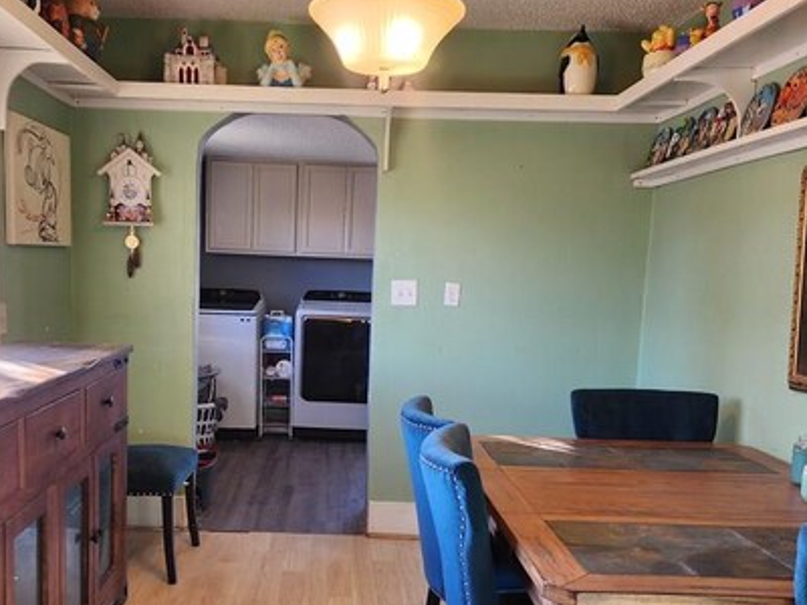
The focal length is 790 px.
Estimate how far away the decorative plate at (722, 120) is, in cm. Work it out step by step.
Opposite edges: (725, 100), (717, 144)
Actual size ≈ 15.8 cm
Size in the image = √((725 − 717)² + (144 − 100)²) = 45 px
Depth = focal length × actual size / size in the image = 790 × 15.8 / 45 = 277.4 cm
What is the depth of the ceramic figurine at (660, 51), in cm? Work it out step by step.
Opposite edges: (670, 26), (644, 77)
Actual size ≈ 21.5 cm
Size in the image = √((670 − 644)² + (77 − 26)²) = 57 px
Depth = focal length × actual size / size in the image = 790 × 21.5 / 57 = 298.0 cm
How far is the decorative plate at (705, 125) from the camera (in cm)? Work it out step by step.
Opposite edges: (709, 106), (700, 149)
Actual size ≈ 16.3 cm
Size in the image = √((709 − 700)² + (149 − 106)²) = 44 px
Depth = focal length × actual size / size in the image = 790 × 16.3 / 44 = 292.7 cm
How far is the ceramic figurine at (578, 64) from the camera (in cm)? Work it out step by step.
Opposite edges: (583, 25), (583, 95)
Actual size ≈ 29.3 cm
Size in the image = 95 − 25 = 70 px
Depth = focal length × actual size / size in the image = 790 × 29.3 / 70 = 330.7 cm
